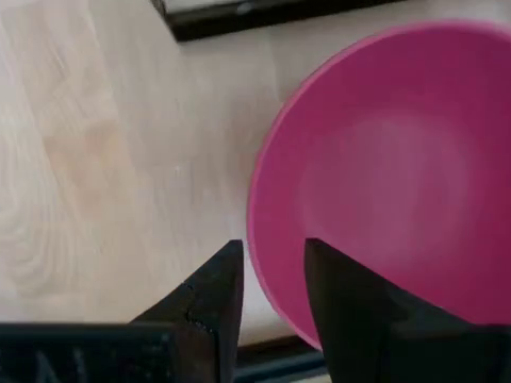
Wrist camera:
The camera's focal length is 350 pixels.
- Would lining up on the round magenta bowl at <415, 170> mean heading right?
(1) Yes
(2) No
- (1)
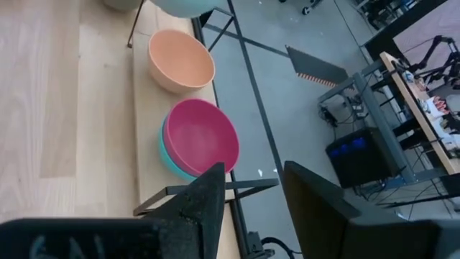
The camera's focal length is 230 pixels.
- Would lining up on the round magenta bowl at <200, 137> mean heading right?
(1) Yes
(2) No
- (2)
